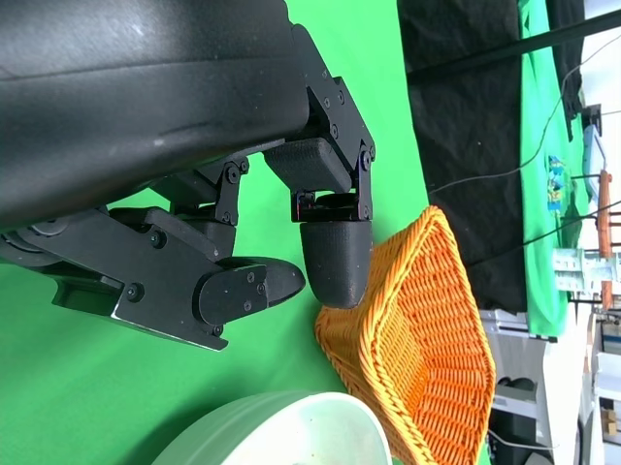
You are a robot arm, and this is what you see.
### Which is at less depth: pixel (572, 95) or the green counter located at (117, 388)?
green counter located at (117, 388)

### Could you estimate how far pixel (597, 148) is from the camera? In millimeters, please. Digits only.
1426

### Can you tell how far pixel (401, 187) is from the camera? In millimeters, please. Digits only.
492

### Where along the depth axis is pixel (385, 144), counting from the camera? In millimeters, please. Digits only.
466

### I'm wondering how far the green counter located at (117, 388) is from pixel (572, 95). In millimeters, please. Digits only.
1242

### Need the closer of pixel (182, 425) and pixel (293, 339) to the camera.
pixel (182, 425)

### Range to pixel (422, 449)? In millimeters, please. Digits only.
325

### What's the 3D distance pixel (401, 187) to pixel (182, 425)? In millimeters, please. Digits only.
363

